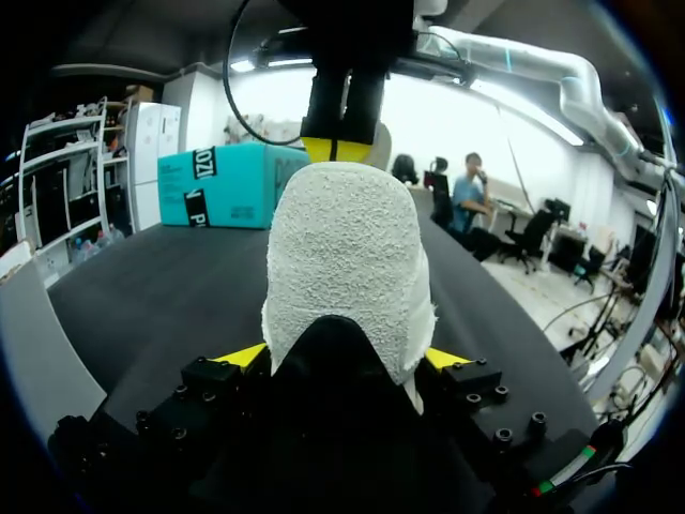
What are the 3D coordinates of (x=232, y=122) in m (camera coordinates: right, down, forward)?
(-1.756, -2.218, 2.736)

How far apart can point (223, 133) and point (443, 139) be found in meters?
3.367

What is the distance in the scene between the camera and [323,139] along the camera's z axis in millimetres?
116

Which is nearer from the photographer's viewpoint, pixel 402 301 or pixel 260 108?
pixel 402 301

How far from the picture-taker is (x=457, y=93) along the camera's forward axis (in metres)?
2.322

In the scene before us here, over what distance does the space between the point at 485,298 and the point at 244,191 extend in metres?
0.406

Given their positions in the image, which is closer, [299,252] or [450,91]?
[299,252]

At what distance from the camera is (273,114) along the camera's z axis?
270.9 centimetres

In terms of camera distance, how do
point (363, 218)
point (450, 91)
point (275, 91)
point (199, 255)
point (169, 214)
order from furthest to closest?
point (275, 91), point (450, 91), point (169, 214), point (199, 255), point (363, 218)

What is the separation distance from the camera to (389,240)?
0.079 m

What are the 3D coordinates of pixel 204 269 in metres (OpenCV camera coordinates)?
(-0.168, 0.007, 0.235)

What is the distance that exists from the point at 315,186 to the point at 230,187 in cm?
35.7

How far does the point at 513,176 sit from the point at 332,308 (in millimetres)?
4052

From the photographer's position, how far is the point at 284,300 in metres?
0.081

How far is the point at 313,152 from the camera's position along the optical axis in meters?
0.124

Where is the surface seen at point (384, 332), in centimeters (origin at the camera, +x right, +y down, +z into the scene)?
(1.5, 2.5, 7.9)

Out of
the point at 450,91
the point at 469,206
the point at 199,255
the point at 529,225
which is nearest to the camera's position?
the point at 199,255

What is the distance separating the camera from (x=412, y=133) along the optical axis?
269.2 cm

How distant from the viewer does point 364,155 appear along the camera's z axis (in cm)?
11.9

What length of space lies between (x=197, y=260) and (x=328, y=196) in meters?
0.260

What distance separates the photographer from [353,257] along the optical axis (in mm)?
79

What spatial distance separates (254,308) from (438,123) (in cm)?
345.0

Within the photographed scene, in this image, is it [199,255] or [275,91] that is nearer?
[199,255]
